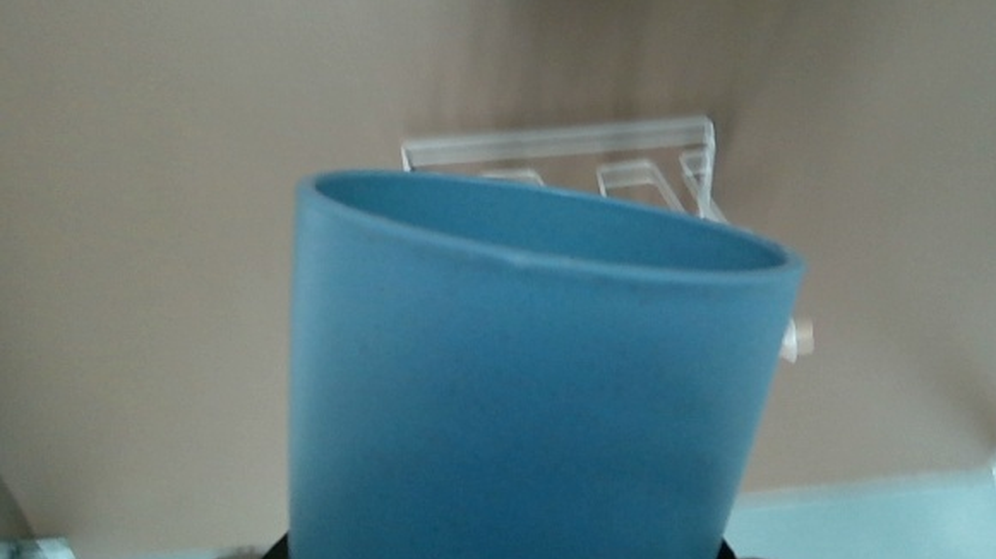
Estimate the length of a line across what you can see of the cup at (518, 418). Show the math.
Actual size ≈ 6.6 cm
Endpoints: (290, 412), (757, 425)
Size in the image = √((757 − 290)² + (425 − 412)²) = 467 px
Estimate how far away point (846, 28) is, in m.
0.47
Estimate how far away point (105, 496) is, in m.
0.61
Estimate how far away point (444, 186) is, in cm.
14.0
